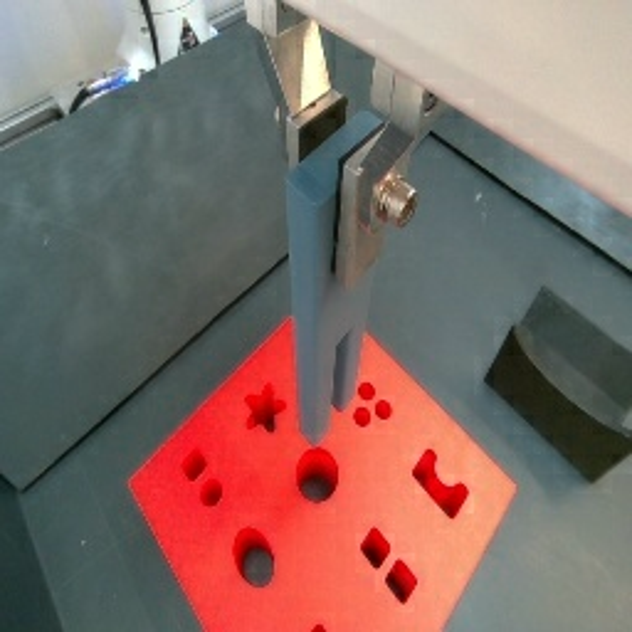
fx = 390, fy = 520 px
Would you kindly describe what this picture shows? A metal gripper holds a blue-grey two-pronged piece over a red board with shaped cutouts, with a dark block with a curved face lying to the right on a grey surface.
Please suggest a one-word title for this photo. Insertion
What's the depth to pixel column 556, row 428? around 37.1 cm
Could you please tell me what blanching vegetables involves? Briefly boiling, then chilling in ice water
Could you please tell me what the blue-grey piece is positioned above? It is held above a red board with variously shaped holes.
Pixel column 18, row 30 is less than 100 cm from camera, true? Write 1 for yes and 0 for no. 1
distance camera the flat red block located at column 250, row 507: around 31.2 cm
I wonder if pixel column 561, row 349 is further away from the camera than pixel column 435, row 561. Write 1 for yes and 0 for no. 1
